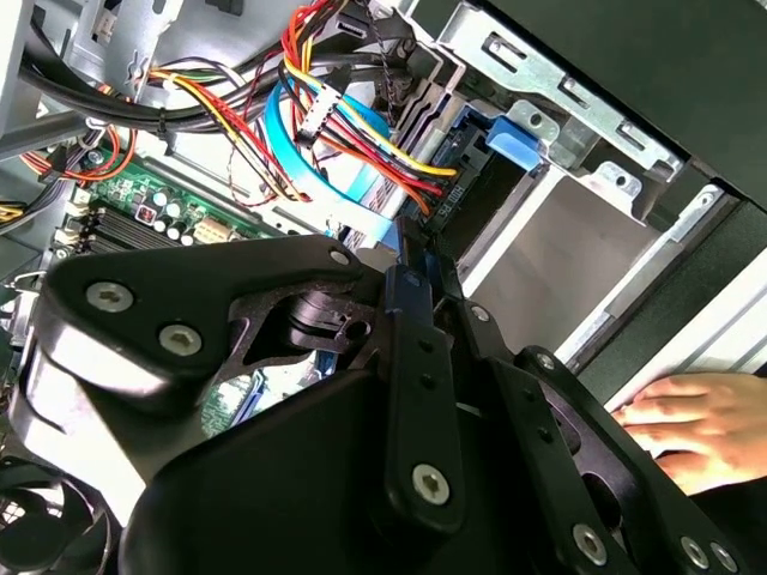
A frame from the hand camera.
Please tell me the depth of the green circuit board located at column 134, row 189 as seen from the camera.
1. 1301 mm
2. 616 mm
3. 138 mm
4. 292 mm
4. 292 mm
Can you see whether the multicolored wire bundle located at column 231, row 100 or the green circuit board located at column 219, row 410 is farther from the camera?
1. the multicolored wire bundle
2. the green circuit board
2. the green circuit board
